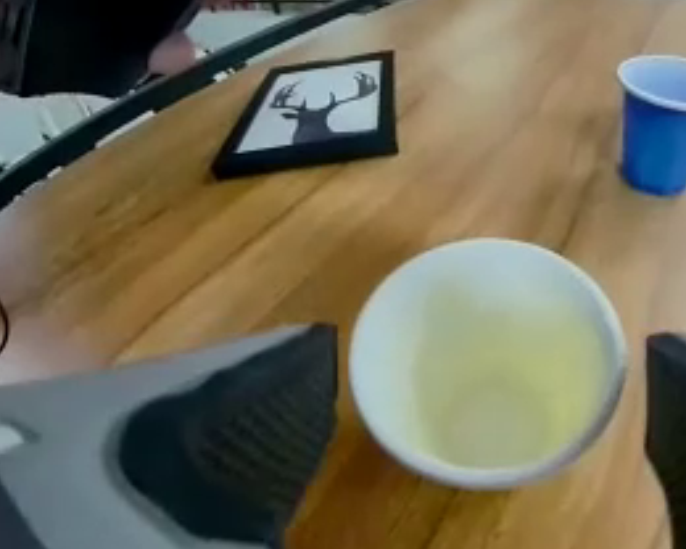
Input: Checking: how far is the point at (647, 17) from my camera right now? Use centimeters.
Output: about 38.4 cm
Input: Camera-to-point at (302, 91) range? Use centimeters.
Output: about 40.8 cm
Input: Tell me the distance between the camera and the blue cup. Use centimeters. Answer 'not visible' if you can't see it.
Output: about 15.2 cm
